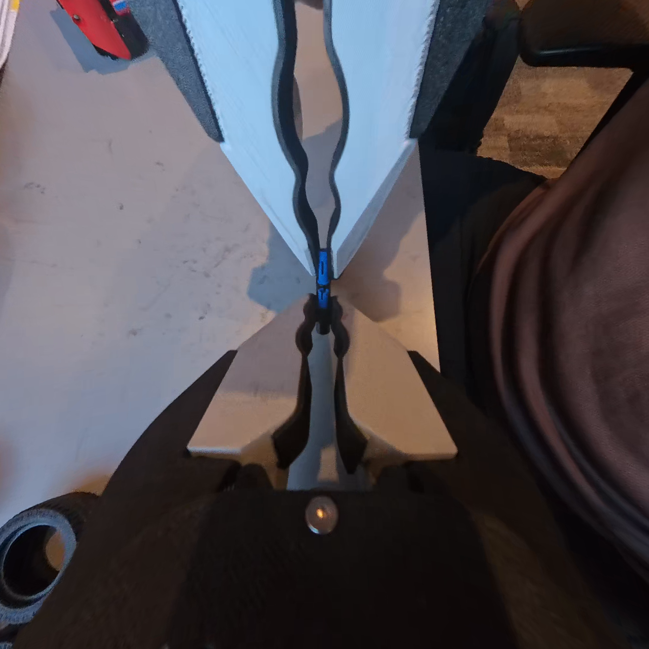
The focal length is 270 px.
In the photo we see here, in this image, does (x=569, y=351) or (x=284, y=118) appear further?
(x=569, y=351)

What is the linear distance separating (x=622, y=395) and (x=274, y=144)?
205mm

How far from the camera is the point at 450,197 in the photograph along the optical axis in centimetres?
29.2

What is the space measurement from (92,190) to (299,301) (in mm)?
189

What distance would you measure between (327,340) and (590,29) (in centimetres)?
34.6

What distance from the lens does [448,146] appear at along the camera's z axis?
2.958ft

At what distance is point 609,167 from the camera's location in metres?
0.18

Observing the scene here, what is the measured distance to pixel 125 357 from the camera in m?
0.16

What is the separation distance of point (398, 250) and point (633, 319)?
0.413 feet

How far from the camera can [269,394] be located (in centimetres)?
7.9

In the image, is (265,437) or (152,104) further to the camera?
(152,104)

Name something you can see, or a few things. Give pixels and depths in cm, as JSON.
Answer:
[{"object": "pale table", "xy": [106, 245], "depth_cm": 18.2}, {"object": "small blue Lego pin", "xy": [321, 272], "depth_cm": 12.9}]

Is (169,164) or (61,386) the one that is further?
(169,164)

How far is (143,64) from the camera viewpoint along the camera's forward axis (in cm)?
22.6

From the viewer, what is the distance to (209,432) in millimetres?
68

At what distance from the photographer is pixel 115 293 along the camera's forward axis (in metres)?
0.17

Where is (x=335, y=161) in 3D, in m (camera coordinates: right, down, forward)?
(0.003, -0.053, 0.089)

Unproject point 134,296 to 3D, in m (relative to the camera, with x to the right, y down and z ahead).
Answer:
(-0.121, -0.018, 0.173)
